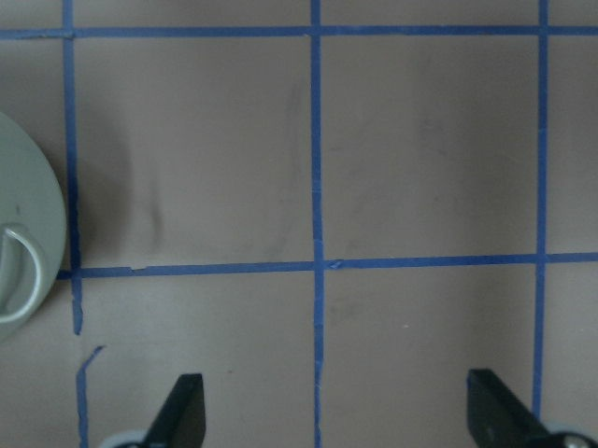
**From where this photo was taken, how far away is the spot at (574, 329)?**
46.8 centimeters

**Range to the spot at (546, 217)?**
45.7 centimeters

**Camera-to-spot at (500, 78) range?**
44.3 centimeters

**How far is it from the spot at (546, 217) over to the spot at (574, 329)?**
12.8 centimeters

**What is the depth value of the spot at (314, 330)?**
45.3 centimeters

